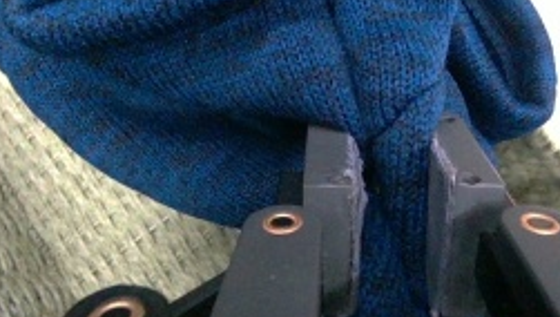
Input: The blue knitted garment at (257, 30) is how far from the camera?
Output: 0.093 meters
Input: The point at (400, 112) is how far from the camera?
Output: 0.091 meters
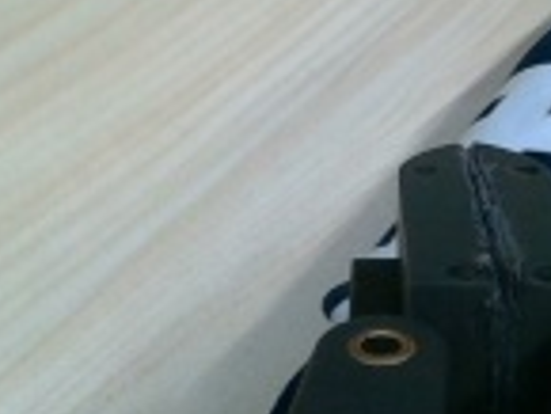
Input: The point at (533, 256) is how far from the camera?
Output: 0.082 meters
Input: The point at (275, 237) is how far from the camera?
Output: 0.216 meters
